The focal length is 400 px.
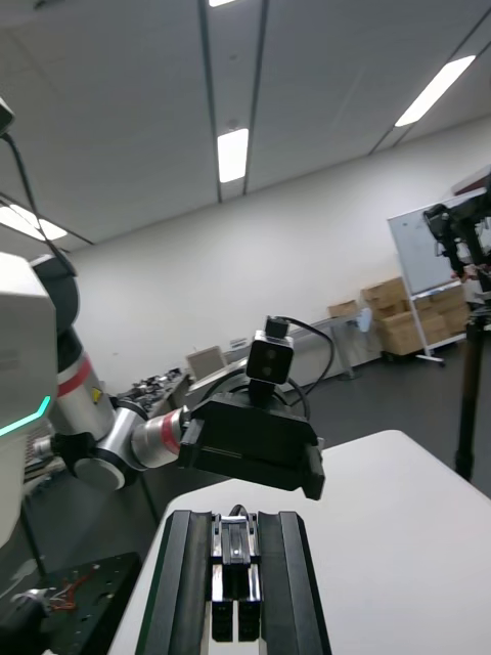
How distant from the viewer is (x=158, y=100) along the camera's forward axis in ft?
8.84

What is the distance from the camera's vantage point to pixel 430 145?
5.24 metres

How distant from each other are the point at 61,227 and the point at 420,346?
4.20 m

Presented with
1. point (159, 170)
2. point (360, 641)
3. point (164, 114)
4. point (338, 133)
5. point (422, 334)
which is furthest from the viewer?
point (422, 334)

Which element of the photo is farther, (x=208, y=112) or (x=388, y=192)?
(x=388, y=192)

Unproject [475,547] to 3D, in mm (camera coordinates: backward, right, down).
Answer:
(-632, 374, 348)

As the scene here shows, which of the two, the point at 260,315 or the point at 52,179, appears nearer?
the point at 52,179

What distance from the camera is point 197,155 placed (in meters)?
3.69

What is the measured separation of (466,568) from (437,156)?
5.77 m

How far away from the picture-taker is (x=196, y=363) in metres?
4.44

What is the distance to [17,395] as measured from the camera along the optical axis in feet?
1.06

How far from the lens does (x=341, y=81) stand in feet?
10.71

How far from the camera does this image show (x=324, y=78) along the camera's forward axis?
315.0cm

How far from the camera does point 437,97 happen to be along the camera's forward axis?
4.20 meters

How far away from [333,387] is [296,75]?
3203mm

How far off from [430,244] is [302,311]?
5.280 ft

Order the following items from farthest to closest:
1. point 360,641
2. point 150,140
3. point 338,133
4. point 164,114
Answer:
point 338,133, point 150,140, point 164,114, point 360,641

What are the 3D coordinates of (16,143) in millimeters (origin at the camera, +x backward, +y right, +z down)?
(-2660, -1491, -1237)

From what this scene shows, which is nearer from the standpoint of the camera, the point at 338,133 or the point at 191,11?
the point at 191,11

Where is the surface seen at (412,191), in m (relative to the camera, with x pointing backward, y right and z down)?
(-5.138, 2.223, -1.759)

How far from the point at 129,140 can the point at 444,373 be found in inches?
138.42

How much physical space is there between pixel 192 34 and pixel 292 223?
119.05 inches

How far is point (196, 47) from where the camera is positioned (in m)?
2.31
